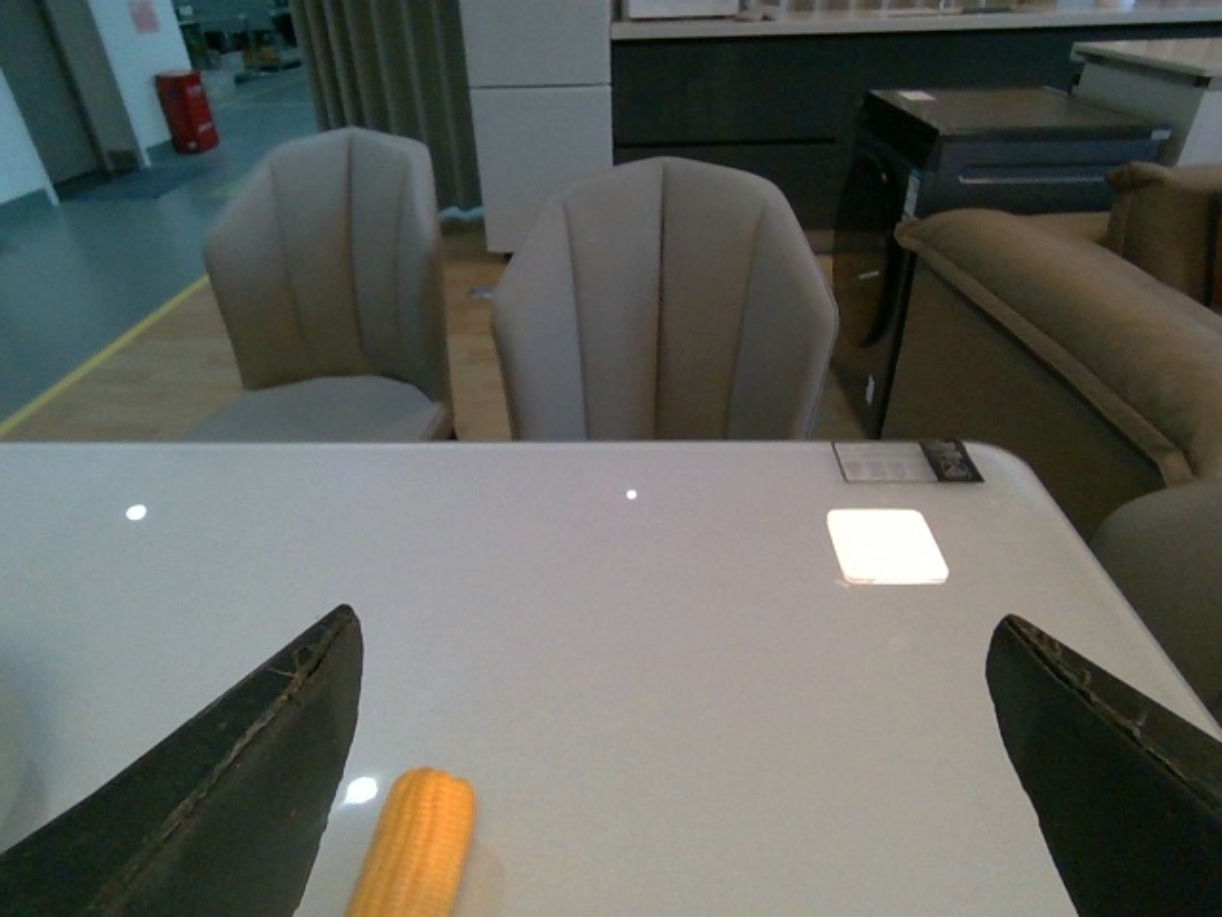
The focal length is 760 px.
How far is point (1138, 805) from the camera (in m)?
0.075
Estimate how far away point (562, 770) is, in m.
0.485
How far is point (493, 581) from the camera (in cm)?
65.7
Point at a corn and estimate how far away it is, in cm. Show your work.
Location: (411, 845)
Edge pixels: (375, 836), (465, 868)
Size in pixels = √((465 − 375)² + (868 − 836)²) = 96 px
Real size ≈ 4.9 cm
Distance from the camera = focal length × real size ÷ size in pixels = 760 × 4.9 ÷ 96 = 38.8 cm
